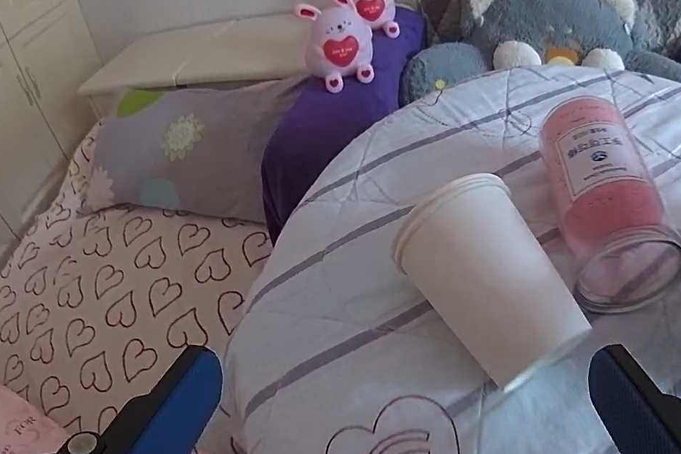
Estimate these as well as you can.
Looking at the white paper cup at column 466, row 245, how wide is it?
5.9 cm
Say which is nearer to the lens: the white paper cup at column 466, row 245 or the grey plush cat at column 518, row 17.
the white paper cup
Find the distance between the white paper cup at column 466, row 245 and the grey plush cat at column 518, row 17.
77.1 cm
